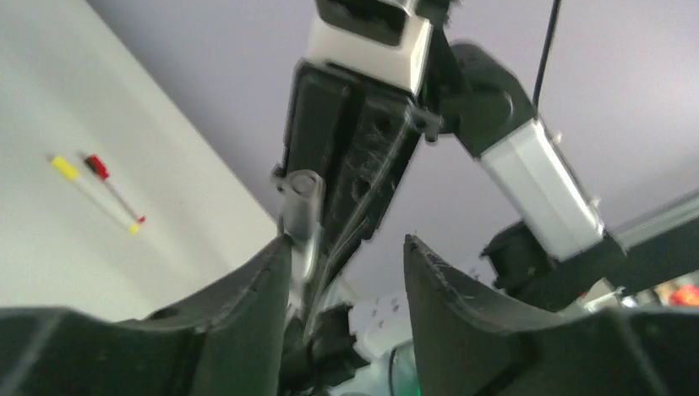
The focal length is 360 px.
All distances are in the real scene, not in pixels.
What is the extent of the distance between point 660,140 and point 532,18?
34.2 centimetres

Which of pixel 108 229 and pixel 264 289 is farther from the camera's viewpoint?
pixel 108 229

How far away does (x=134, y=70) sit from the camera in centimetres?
64.2

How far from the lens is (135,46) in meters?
0.702

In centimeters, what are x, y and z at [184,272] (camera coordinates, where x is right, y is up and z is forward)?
(-22.7, -10.2, 49.8)

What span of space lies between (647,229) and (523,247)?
53.1cm

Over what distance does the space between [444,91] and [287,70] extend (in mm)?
503

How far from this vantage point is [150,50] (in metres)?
0.702

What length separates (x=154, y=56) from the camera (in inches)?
27.78

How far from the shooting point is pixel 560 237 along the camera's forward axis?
35.4 cm

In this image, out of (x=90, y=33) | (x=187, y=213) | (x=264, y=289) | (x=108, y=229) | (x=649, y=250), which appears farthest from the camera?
(x=649, y=250)

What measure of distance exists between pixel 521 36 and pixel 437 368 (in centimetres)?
70.2

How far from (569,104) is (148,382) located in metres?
0.785

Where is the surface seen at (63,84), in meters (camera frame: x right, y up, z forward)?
(-0.400, 0.159, 0.506)

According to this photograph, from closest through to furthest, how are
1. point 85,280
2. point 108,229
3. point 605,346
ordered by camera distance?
1. point 605,346
2. point 85,280
3. point 108,229

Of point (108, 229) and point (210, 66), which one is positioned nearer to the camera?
point (108, 229)

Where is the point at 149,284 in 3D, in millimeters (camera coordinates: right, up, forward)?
(-247, -107, 445)

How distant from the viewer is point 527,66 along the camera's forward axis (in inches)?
25.84

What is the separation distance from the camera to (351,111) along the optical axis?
0.580ft

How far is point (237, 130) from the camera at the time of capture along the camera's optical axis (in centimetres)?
74.2

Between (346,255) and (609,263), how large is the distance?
0.302m

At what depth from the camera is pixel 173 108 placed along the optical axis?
67.3 cm

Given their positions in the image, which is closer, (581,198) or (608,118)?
(581,198)
